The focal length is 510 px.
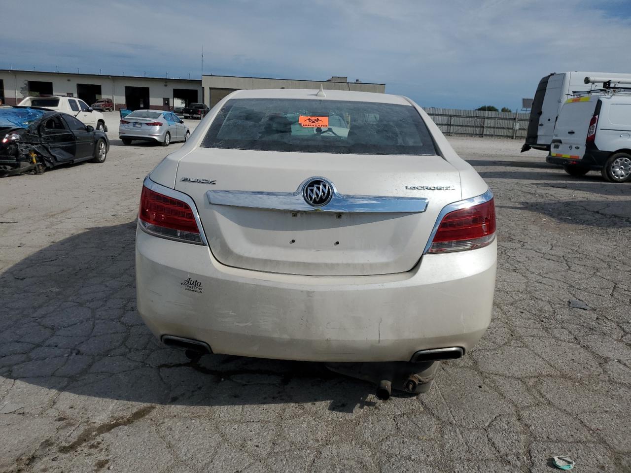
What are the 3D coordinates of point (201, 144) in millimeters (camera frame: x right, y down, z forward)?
(-640, -519, 2875)

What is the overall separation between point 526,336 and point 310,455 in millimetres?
2117

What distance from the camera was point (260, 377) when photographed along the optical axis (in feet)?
10.2

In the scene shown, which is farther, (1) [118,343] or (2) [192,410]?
(1) [118,343]

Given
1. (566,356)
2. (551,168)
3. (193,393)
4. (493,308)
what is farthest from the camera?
(551,168)

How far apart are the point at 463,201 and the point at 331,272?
71cm

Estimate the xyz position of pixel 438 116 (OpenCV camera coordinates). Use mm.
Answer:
(9896, -9659, 41062)

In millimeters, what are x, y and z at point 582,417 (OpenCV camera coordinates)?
(1426, 965, 2736)

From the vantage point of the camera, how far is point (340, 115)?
3225 millimetres

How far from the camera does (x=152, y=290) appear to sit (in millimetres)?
2512

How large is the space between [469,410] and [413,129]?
5.42 ft

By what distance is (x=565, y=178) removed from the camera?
45.6 feet

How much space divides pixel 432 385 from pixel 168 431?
1509mm

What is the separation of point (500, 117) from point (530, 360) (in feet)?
132

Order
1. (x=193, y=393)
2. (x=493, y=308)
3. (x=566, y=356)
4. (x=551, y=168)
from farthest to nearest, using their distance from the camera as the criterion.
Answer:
(x=551, y=168) > (x=493, y=308) > (x=566, y=356) > (x=193, y=393)

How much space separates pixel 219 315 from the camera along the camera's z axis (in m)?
2.40

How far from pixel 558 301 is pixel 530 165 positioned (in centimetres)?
1500

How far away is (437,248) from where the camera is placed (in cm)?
239

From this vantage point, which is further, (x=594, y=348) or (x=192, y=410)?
(x=594, y=348)

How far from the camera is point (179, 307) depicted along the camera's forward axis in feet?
8.06

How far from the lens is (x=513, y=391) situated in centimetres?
299

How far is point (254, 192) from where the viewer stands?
2.38 metres

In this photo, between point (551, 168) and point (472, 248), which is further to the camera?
point (551, 168)
